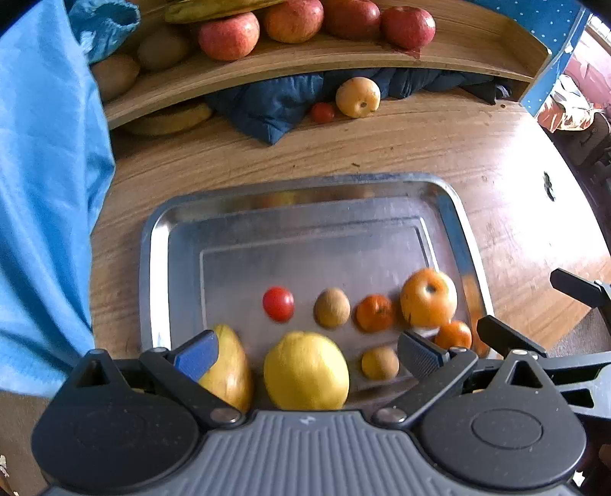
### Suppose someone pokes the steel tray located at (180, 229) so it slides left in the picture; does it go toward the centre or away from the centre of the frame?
away from the centre

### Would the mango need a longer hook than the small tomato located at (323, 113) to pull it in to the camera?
no

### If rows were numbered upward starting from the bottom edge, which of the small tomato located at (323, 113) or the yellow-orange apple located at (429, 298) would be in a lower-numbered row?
the yellow-orange apple

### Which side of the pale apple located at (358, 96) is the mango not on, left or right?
right

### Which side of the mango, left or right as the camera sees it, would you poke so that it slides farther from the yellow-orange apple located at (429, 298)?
right

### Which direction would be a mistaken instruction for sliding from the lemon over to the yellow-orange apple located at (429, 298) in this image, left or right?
left

